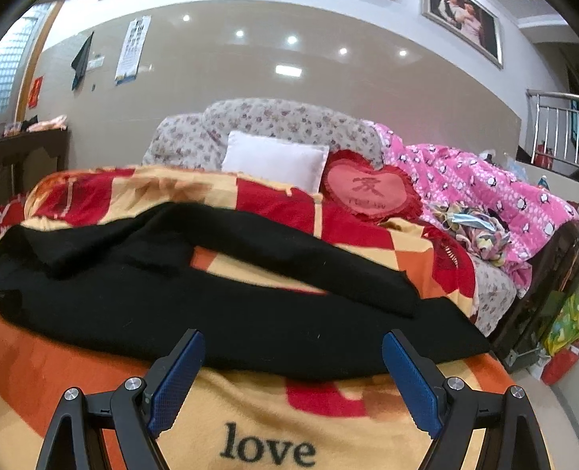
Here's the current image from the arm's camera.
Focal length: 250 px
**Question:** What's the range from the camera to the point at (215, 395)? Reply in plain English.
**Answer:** From where the picture was taken, the point at (215, 395) is about 12.6 centimeters away.

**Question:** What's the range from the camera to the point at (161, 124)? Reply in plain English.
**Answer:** From where the picture was taken, the point at (161, 124) is about 94.8 centimeters away.

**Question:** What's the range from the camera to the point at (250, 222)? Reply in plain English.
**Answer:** From where the picture was taken, the point at (250, 222) is about 31.2 centimeters away.

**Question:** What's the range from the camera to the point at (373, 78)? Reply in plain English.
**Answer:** From where the picture was taken, the point at (373, 78) is about 121.8 centimeters away.

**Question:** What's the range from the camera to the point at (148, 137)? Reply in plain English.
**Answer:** From where the picture was taken, the point at (148, 137) is about 120.5 centimeters away.

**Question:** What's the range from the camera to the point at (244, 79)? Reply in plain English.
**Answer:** From where the picture was taken, the point at (244, 79) is about 117.2 centimeters away.

